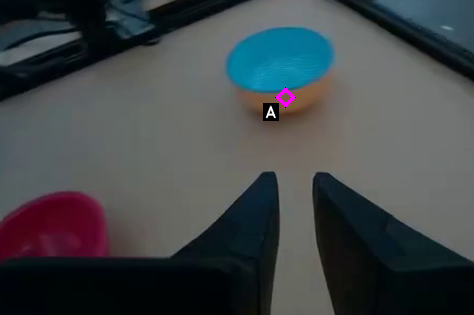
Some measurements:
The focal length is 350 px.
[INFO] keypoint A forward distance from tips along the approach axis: 249mm
